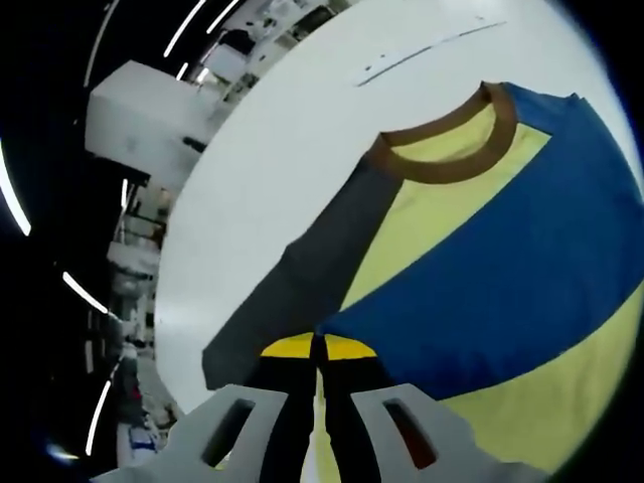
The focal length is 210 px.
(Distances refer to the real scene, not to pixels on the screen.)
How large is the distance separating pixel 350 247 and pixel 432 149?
10.8 cm

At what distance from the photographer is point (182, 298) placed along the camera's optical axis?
54.1cm

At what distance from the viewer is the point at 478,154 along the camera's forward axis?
0.12 metres

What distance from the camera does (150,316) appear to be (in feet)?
12.13

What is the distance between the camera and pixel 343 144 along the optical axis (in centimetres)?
22.1

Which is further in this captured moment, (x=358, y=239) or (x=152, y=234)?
(x=152, y=234)

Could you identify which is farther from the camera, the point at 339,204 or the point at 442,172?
the point at 339,204

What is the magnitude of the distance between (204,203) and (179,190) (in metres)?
2.77

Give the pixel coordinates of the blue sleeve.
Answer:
(503, 282)

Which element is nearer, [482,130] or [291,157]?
[482,130]

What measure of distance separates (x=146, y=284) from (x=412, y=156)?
5.77 meters

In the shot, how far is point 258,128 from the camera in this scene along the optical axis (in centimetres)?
43.9

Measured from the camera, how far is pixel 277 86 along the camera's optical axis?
469 mm

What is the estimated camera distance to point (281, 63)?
1.822 ft

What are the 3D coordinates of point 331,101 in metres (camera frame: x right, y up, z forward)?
(0.019, 0.206, 0.264)

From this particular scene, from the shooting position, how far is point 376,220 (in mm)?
166

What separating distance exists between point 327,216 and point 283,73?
0.56 meters

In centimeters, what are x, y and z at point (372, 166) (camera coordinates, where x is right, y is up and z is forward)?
(4.9, 6.8, 17.9)
